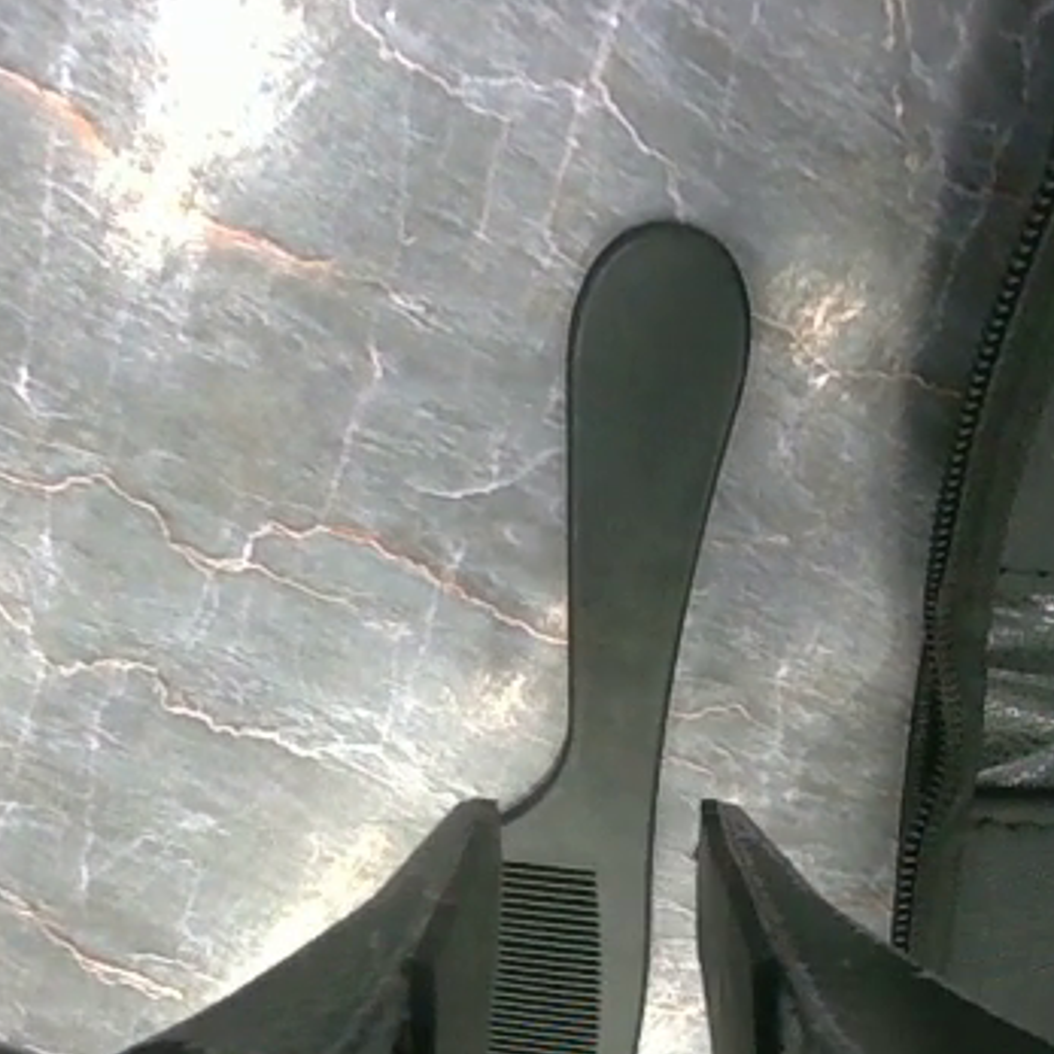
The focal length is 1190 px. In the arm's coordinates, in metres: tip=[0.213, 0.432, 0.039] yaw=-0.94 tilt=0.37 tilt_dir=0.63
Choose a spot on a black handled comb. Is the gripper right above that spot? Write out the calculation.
Black handled comb: at (657, 359)
Spot straight below the gripper: (600, 722)
Error right in the picture ≈ 0.008 m
Error up in the picture ≈ 0.053 m
Picture right, in the arm's axes = (cos(yaw), sin(yaw)) = (cos(-0.94), sin(-0.94)) = (0.590, -0.808)
Picture up, in the arm's axes = (-sin(yaw), cos(yaw)) = (0.808, 0.590)
Move = error right * picture right + error up * picture up = 0.008 * (0.590, -0.808) + 0.053 * (0.808, 0.590) = (0.048, 0.025) m
New position = tip + move = (0.213, 0.432) + (0.048, 0.025) = (0.261, 0.457) m
Distance to move = sqrt(0.048^2 + 0.025^2) = 0.054 m
Lined up (within 0.02 m)? 0.054 >= 0.02, so no
